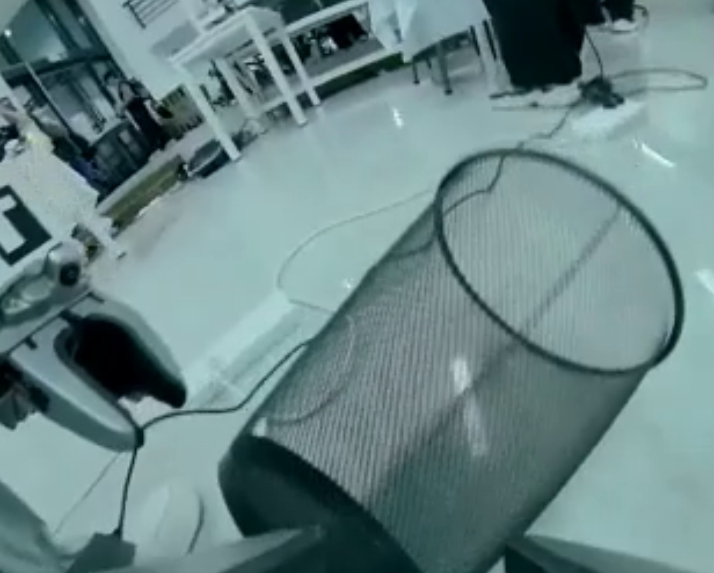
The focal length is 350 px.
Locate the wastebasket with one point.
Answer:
[467, 367]

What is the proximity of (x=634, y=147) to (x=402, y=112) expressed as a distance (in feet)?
3.366

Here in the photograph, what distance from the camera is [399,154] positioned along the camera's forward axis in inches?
40.70

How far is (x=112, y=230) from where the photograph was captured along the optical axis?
309.9 cm

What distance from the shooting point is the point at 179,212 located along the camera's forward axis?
2010mm

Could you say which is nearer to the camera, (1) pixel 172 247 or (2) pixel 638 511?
(2) pixel 638 511

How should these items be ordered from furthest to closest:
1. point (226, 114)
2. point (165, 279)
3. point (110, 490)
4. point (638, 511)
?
1. point (226, 114)
2. point (165, 279)
3. point (110, 490)
4. point (638, 511)

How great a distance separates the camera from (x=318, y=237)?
82.5cm

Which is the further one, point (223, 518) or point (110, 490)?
point (110, 490)

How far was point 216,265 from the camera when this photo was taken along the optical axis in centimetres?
101.2

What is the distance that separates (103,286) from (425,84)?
1.975 meters

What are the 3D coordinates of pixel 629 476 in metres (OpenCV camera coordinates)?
(0.236, 0.157, 0.217)

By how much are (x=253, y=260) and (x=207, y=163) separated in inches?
79.79

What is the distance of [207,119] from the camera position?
7.670 ft

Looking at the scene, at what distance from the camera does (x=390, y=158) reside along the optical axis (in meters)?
1.035

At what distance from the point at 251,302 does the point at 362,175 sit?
508 mm

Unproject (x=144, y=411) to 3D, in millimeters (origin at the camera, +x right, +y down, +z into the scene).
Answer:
(-439, 233, 642)

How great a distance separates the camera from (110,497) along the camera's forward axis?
508 millimetres
